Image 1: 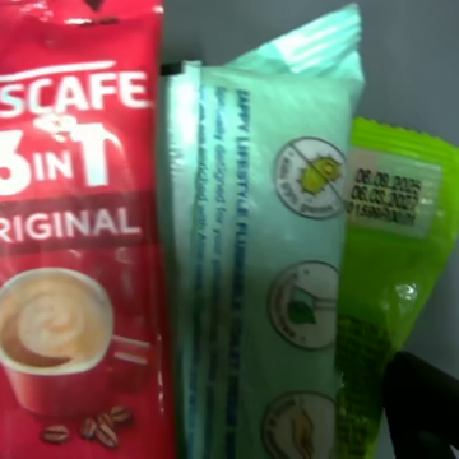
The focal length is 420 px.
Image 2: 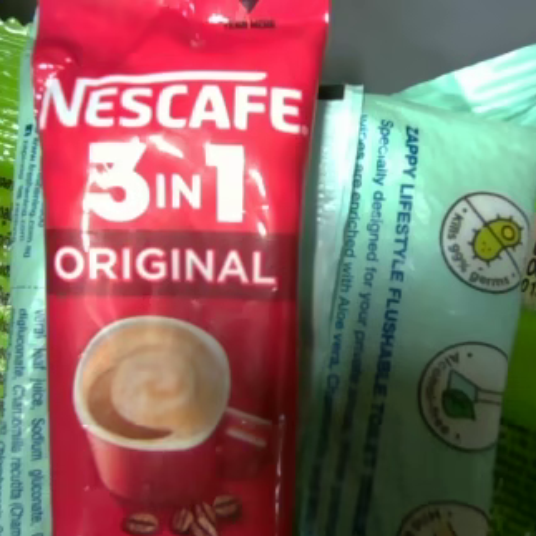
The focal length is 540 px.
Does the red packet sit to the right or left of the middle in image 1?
Left.
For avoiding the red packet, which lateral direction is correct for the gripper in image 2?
Right.
